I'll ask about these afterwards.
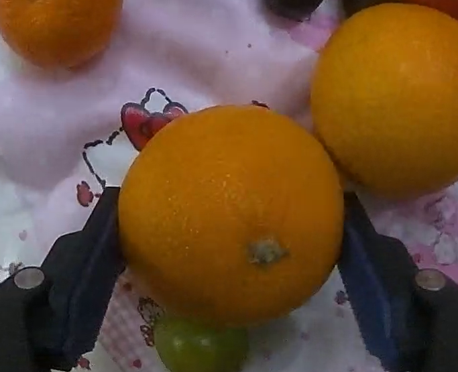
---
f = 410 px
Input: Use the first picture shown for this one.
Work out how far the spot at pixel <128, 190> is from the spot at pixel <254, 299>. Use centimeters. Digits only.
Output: 4.1
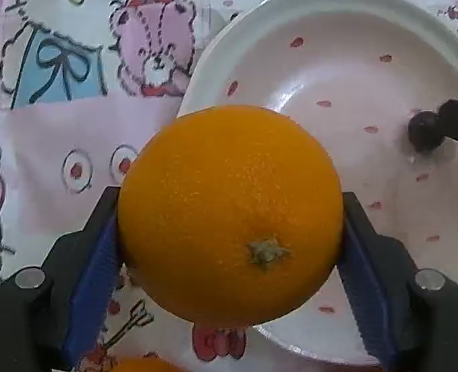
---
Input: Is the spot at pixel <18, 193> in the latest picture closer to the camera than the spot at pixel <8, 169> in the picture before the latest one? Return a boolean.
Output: false
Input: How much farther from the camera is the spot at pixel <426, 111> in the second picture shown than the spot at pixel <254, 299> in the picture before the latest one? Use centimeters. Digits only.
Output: 13.2
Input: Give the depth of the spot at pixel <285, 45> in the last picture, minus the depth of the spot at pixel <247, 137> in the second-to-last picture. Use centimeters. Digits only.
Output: 11.1
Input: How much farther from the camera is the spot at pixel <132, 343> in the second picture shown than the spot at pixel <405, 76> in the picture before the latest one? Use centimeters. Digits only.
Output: 8.2
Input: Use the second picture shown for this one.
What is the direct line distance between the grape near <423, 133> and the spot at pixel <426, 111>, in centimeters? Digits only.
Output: 2.1
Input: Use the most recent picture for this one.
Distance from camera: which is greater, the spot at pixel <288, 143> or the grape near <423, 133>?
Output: grape near <423, 133>
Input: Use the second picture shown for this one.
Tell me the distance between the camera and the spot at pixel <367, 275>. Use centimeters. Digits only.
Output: 8.8
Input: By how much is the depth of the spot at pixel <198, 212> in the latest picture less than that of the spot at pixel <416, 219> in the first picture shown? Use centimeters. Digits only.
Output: 5.1
